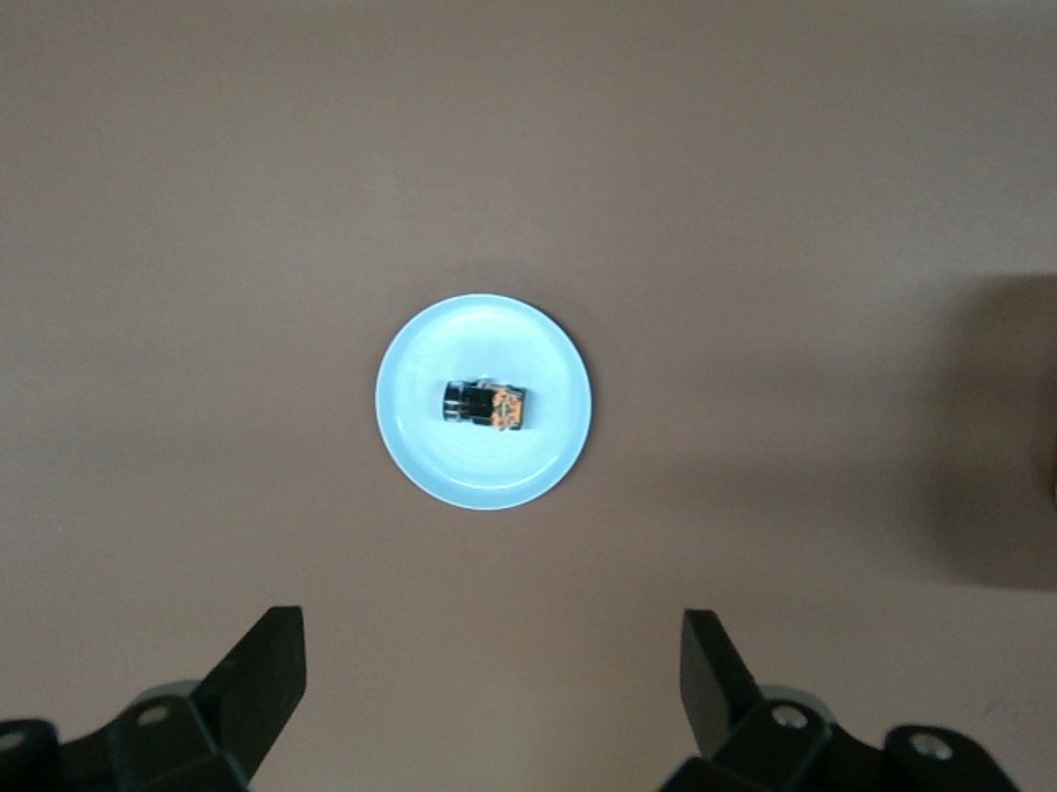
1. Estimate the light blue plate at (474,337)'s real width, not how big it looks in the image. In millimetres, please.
185 mm
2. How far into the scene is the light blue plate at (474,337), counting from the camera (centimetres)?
54.5 cm
